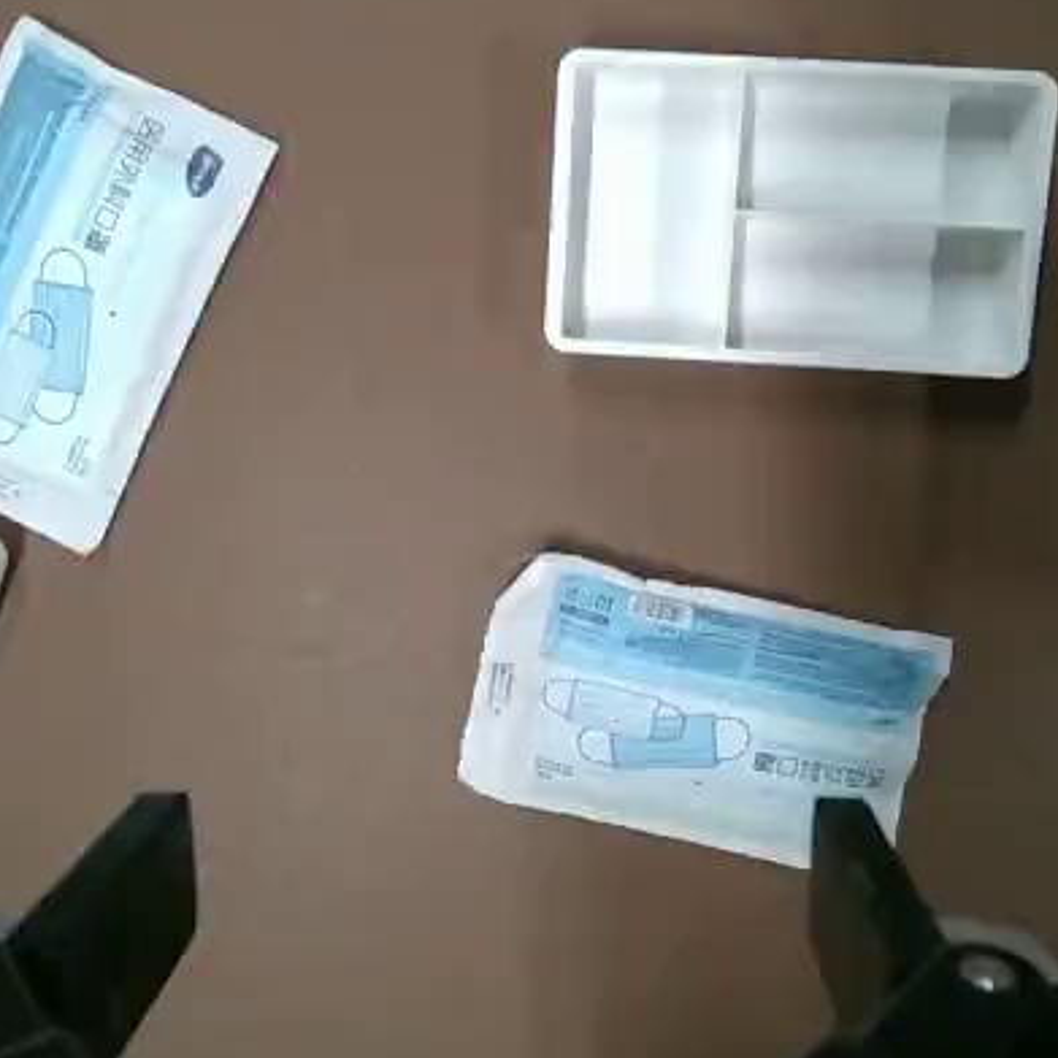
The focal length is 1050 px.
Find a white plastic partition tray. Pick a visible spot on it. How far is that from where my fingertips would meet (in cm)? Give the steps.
Where the fingertips would meet: at (509, 813), depth: about 15.6 cm
White plastic partition tray: at (756, 212), depth: about 52.9 cm
Forward = object depth - fingertip depth = 52.9 - 15.6 = 37.3 cm
Right of the fingertips: about 10.5 cm
Down from the fingertips: about -18.2 cm
Straight-line distance = sqrt(forward^2 + right^2 + down^2) = sqrt(37.3^2 + 10.5^2 + (-18.2)^2) = 42.8 cm
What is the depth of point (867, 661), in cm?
55.7
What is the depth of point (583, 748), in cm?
57.0
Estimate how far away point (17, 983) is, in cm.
9.6
